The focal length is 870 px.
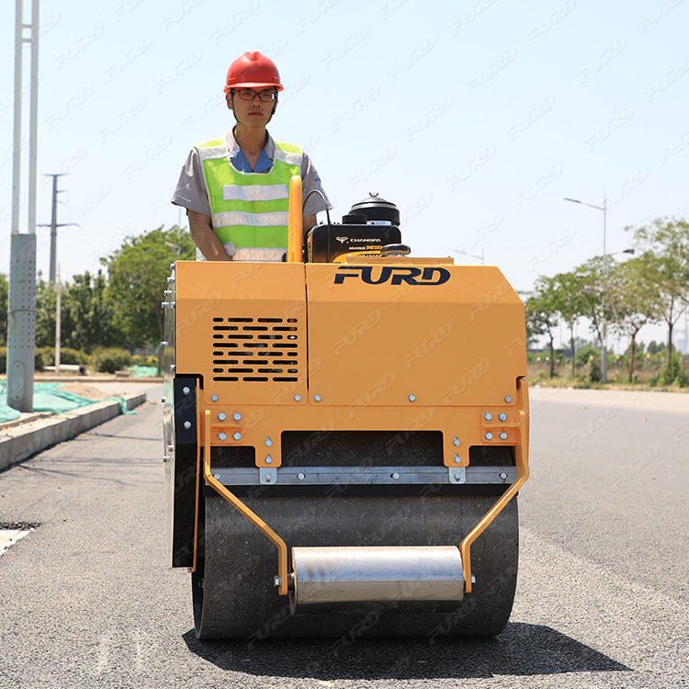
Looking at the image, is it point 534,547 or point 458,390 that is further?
point 534,547

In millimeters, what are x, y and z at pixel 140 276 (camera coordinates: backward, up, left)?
(-50812, 3948, 11953)

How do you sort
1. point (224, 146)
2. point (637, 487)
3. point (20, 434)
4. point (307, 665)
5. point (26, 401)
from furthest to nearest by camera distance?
point (26, 401) > point (20, 434) > point (637, 487) > point (224, 146) > point (307, 665)

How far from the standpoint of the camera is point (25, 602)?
4.31 meters

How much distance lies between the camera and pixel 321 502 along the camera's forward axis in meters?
3.42

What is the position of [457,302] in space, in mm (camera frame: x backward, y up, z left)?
(-3480, 167, -451)

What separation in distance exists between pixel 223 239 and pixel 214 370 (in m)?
1.33

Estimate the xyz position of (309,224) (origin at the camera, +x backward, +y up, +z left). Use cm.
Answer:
(-469, 65, 19)

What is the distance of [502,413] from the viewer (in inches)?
137

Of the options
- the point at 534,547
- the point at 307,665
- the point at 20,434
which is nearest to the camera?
the point at 307,665

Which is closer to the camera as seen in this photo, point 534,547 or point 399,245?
point 399,245

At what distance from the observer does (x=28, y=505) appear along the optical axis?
23.0ft

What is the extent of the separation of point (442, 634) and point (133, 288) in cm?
4976

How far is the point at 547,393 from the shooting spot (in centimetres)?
3581

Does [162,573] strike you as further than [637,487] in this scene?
No

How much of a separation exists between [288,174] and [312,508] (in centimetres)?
192

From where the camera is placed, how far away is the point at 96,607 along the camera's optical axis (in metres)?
4.23

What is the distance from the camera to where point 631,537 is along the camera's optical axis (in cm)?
604

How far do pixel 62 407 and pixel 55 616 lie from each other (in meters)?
12.3

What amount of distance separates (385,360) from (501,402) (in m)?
0.50

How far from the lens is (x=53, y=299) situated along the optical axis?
69750mm

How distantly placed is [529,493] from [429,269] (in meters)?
4.99

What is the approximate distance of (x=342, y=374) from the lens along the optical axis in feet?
11.2
